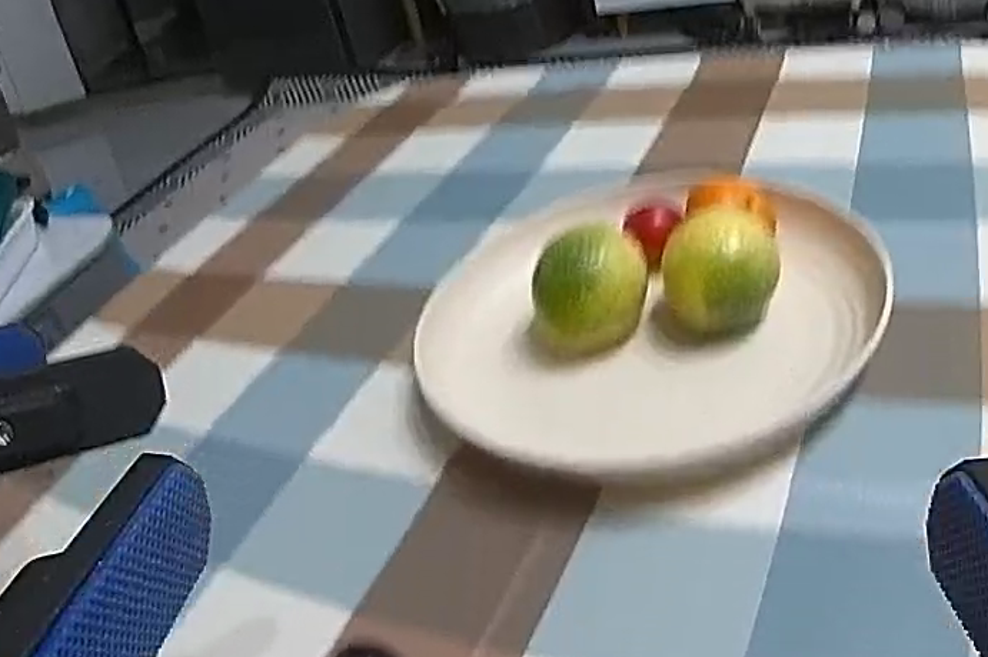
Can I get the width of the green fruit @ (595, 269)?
4.6 centimetres wide.
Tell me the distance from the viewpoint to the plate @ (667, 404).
The plate @ (667, 404) sits about 32.9 centimetres away.
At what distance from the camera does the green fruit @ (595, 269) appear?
34.8 centimetres, roughly.
